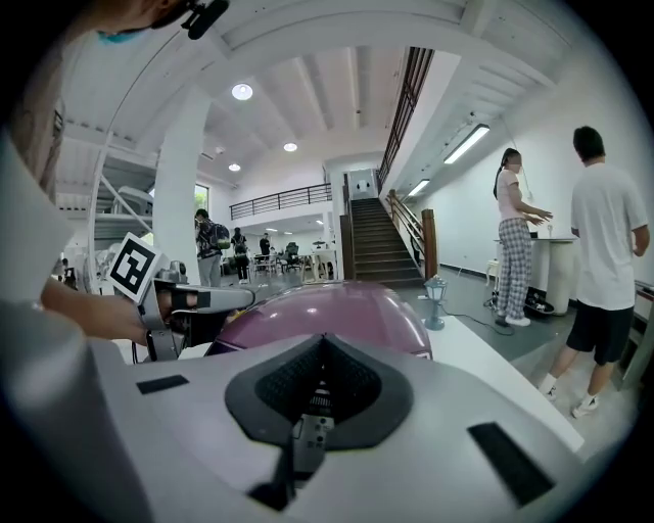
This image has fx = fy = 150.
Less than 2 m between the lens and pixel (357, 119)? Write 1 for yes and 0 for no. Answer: 0
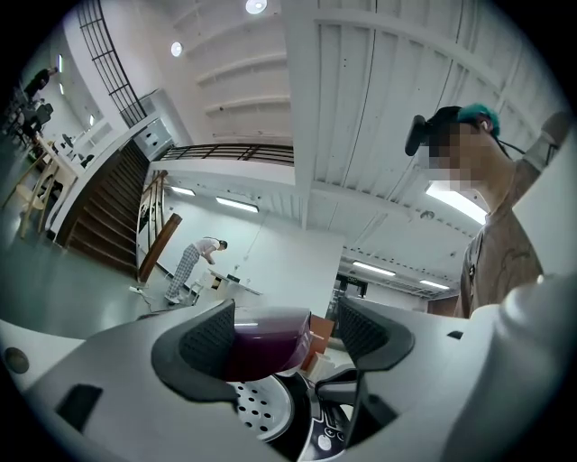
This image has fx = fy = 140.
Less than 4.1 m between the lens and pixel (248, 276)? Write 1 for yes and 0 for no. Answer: 1
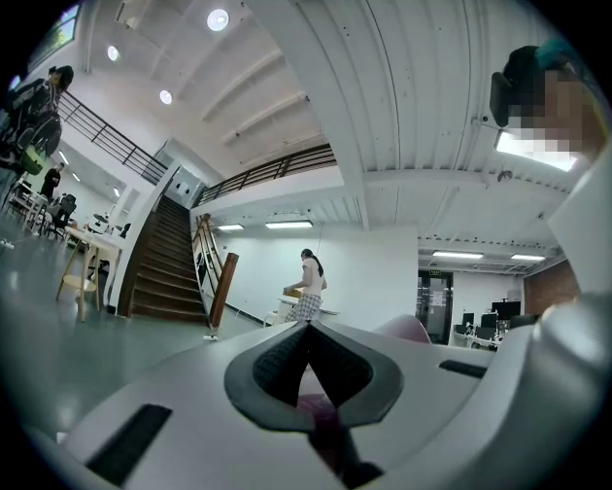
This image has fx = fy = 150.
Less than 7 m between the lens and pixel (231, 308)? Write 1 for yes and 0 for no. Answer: 1
